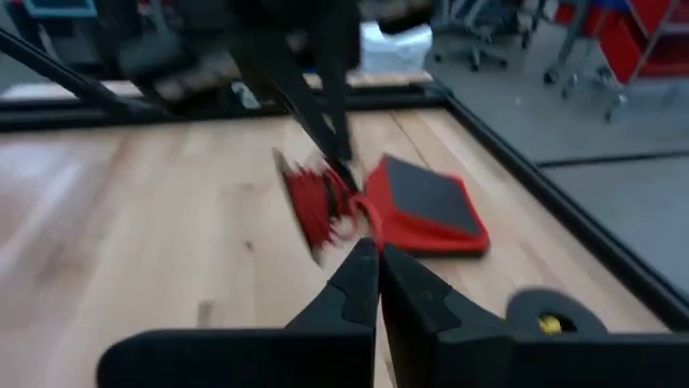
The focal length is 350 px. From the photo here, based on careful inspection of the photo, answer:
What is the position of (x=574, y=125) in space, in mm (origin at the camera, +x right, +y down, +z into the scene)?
(1527, -470, 2313)

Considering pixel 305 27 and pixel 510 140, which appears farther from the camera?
pixel 510 140

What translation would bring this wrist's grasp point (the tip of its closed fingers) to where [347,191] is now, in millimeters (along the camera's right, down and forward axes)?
(-10, -21, 70)

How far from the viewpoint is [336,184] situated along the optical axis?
7.05 inches

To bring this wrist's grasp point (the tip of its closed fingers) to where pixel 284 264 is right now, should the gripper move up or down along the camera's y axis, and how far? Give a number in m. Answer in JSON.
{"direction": "down", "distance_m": 0.042}

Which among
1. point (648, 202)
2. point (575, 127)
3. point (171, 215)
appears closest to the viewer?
point (171, 215)

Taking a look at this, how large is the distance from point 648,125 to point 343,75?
3023 millimetres

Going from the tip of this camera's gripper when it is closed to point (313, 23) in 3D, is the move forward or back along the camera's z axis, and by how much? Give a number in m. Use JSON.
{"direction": "forward", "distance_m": 0.072}

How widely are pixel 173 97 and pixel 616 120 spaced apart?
299.1cm

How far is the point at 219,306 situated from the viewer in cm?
27.3

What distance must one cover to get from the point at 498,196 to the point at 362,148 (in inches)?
7.25

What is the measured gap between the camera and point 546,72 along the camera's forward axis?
313.8 centimetres

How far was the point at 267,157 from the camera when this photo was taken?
0.447 meters

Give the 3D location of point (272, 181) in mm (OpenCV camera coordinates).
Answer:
(-85, -17, 407)

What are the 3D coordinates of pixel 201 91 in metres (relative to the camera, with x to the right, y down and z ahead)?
(-0.090, -0.065, 0.216)

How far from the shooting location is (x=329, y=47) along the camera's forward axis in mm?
184

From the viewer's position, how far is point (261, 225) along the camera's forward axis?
347 mm

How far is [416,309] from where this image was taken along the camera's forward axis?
6.8 centimetres

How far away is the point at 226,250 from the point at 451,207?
8.52 inches

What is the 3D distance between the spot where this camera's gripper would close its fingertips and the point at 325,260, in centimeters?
21.2

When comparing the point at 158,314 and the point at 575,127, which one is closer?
the point at 158,314

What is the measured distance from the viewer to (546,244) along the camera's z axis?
13.50 inches

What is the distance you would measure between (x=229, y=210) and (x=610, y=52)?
3054 millimetres

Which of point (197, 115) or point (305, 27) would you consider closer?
point (305, 27)

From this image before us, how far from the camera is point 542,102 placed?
8.510 ft

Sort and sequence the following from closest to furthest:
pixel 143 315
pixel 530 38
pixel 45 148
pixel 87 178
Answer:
pixel 143 315 → pixel 87 178 → pixel 45 148 → pixel 530 38
